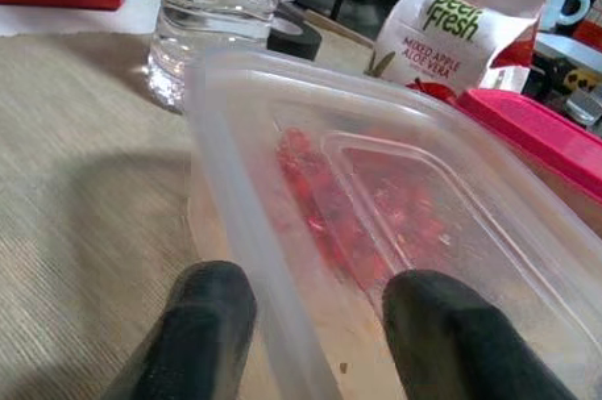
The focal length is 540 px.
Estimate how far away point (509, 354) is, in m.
0.07
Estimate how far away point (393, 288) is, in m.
0.10
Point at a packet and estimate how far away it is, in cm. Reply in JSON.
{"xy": [460, 33], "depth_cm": 28.9}
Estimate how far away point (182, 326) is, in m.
0.07
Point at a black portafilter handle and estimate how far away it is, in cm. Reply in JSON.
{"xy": [185, 387], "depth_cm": 6.2}
